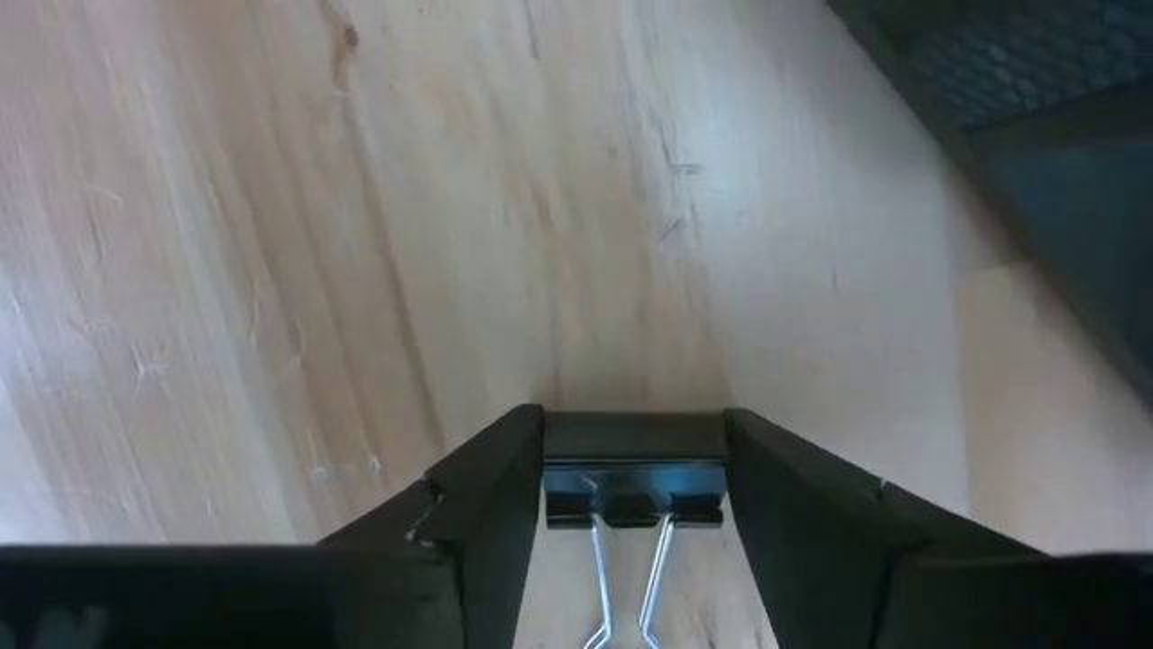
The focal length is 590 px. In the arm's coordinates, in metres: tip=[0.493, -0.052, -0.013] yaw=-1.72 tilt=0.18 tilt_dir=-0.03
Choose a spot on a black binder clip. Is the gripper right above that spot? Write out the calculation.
Black binder clip: at (635, 467)
Where the gripper would land: (634, 427)
Gap right in the image ~ -0.002 m
Gap up in the image ~ -0.001 m
Image right, in the arm's axes = (cos(yaw), sin(yaw)) = (cos(-1.72), sin(-1.72)) = (-0.149, -0.989)
Image up, in the arm's axes = (-sin(yaw), cos(yaw)) = (0.989, -0.149)
Move = gap right * image right + gap up * image up = -0.002 * (-0.149, -0.989) + (-0.001) * (0.989, -0.149) = (-0.001, 0.002) m
Goal = tip + move = (0.493, -0.052) + (-0.001, 0.002) = (0.492, -0.050) m
Length of the move = sqrt((-0.001)**2 + 0.002**2) = 0.002 m
Lined up (within 0.02 m)? 0.002 < 0.02, so yes
